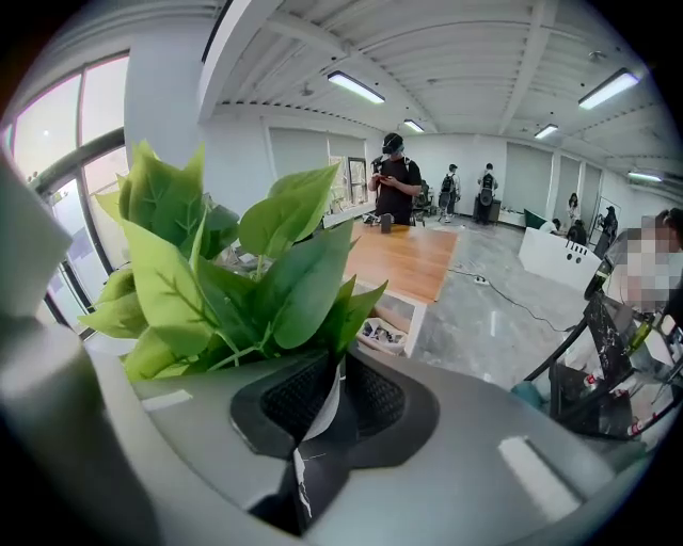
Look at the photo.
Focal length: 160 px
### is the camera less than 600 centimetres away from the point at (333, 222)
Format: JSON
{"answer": true}

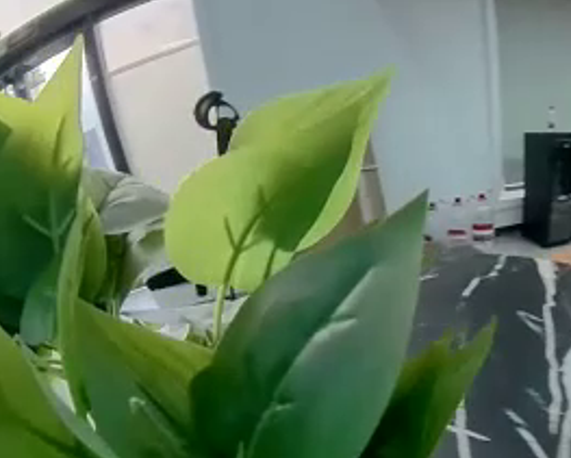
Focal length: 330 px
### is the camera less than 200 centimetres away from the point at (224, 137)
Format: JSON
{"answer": true}

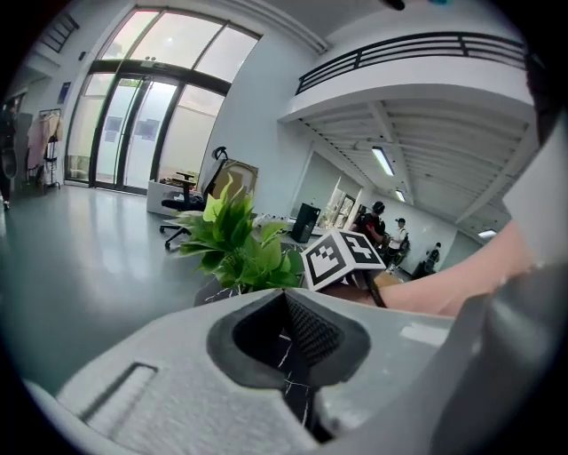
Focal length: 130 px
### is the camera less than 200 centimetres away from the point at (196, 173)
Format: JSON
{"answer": false}

